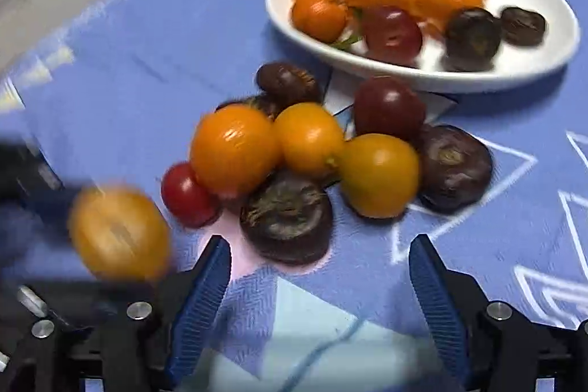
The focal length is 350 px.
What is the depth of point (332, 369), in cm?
11.0
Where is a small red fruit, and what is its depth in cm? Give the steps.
Location: (190, 202)
Edge pixels: (166, 171), (207, 223)
Size in pixels = √((207 - 166)² + (223 - 171)²) = 66 px
Real size ≈ 3.2 cm
Depth = focal length · real size / size in pixels = 350 · 3.2 / 66 = 17.0 cm
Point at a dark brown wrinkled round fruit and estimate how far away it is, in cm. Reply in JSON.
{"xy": [457, 166], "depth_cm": 15.3}
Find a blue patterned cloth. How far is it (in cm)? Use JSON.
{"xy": [326, 339], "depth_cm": 12.4}
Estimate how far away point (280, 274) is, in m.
0.147
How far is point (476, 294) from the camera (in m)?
0.084
